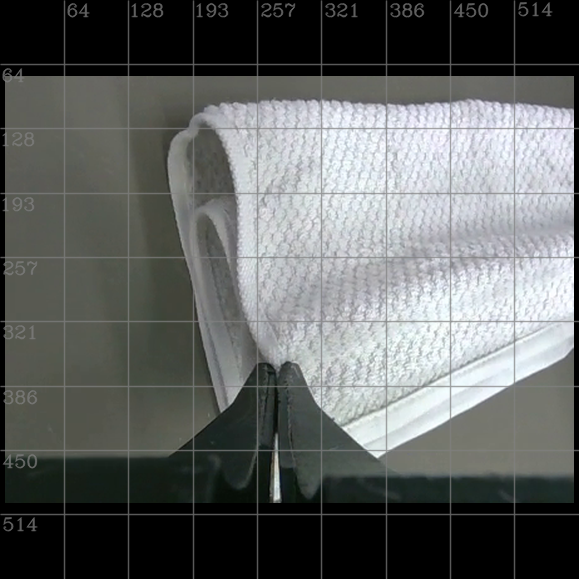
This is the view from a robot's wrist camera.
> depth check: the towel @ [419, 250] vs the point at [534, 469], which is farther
The point at [534, 469]
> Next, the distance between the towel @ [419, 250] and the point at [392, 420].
Approximately 7.8 centimetres
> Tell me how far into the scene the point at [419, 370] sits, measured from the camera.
Approximately 17.8 centimetres
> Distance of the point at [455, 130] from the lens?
Approximately 21.6 centimetres
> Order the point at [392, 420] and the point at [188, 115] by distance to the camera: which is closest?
The point at [188, 115]
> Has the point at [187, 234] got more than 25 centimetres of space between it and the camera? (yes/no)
No
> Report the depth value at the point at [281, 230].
Approximately 16.5 centimetres
